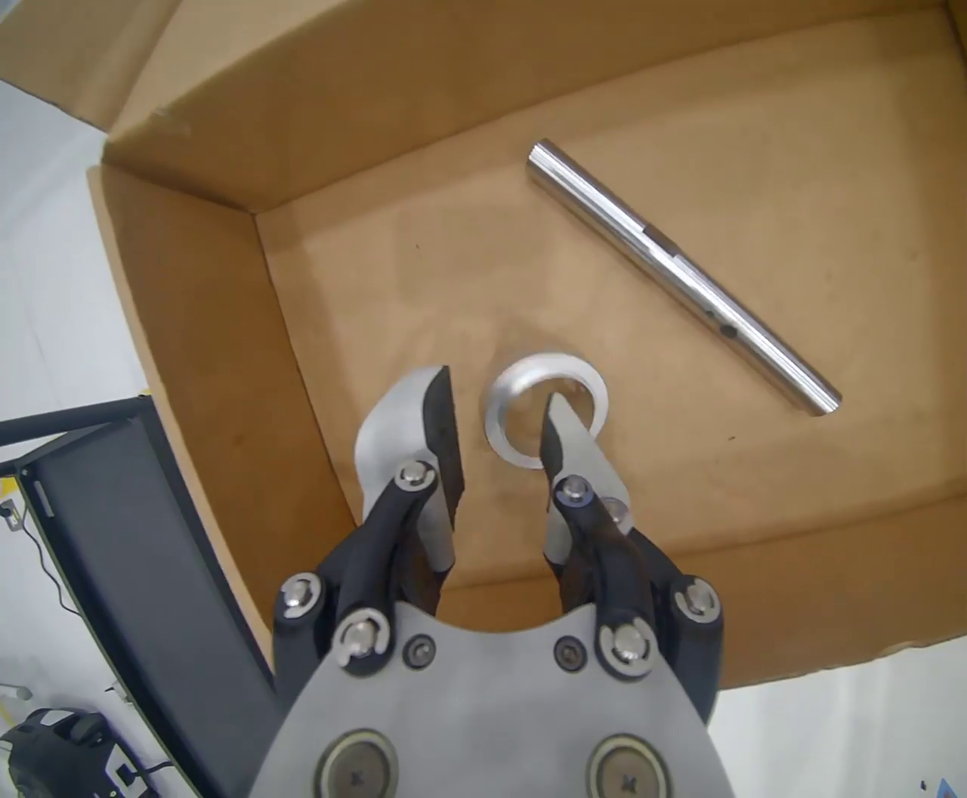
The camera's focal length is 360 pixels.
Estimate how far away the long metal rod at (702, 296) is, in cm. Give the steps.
Actual size: about 15.6 cm
Edges: (531, 149), (835, 410)
Apparent size = sqrt((835 - 531)^2 + (410 - 149)^2) = 401 px
Distance = focal length * actual size / apparent size = 360 * 15.6 / 401 = 14.0 cm
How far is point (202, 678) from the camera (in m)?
0.53
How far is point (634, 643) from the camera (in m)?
0.06
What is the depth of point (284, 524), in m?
0.14
